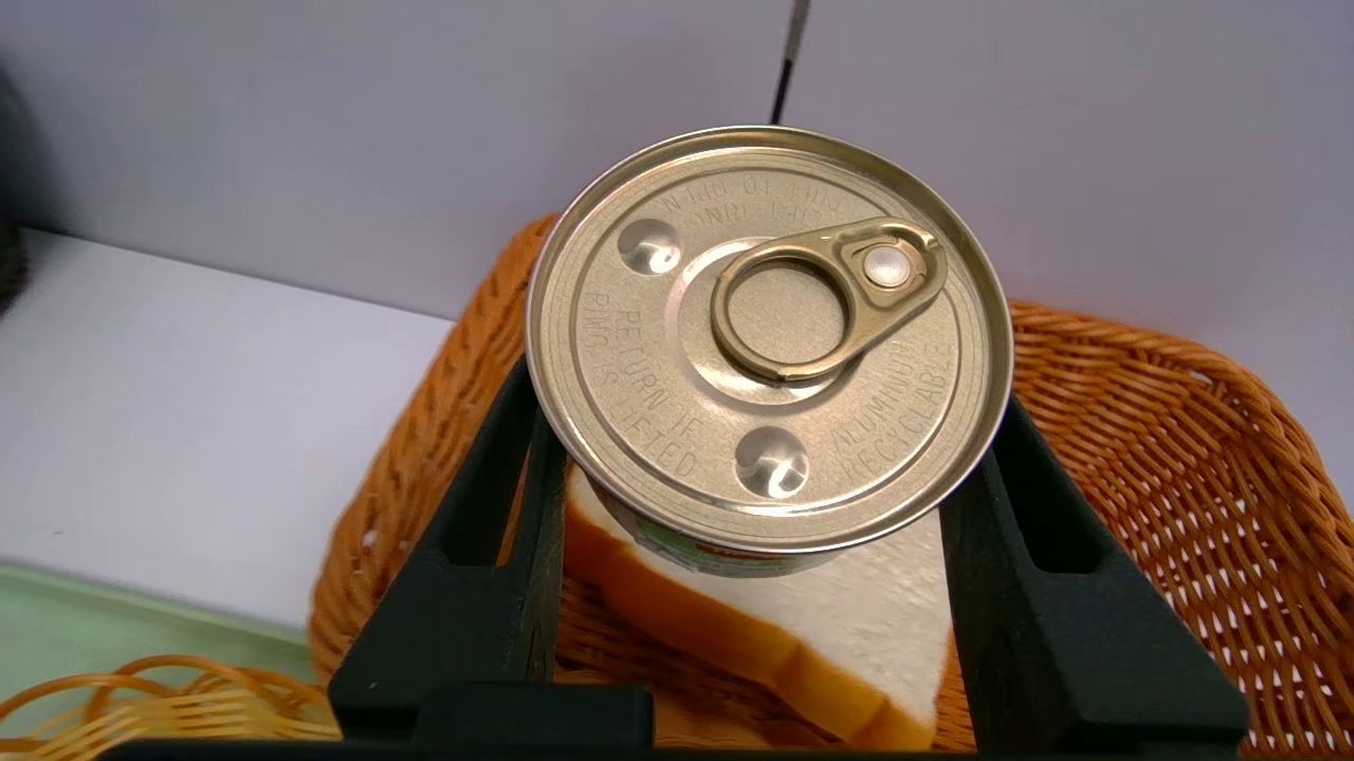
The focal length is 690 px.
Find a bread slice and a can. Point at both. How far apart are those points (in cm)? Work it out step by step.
Bread slice: pixel (829, 632), depth ~ 18.8 cm
Can: pixel (768, 318), depth ~ 9.6 cm
Offset in the image plane ~ 8.3 cm
Depth offset = 18.8 - 9.6 = 9.2 cm
Straight-line distance = sqrt(offset in the image plane**2 + depth offset**2) = sqrt(8.3**2 + 9.2**2) = 12.4 cm
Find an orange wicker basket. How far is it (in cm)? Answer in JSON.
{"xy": [1187, 452], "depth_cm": 26.5}
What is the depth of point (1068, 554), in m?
0.087
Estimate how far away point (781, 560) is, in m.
0.095
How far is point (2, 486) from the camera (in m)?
0.267
